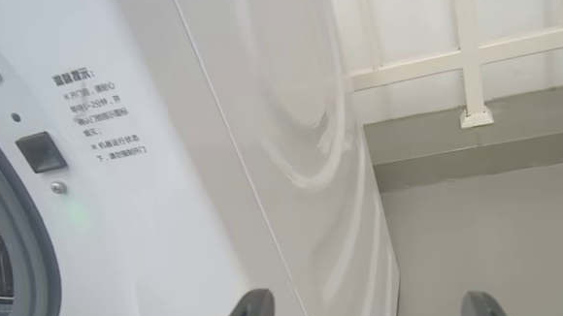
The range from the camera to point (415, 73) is 1137 millimetres.
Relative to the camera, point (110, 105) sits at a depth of 256 millimetres.
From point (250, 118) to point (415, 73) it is 884 millimetres.
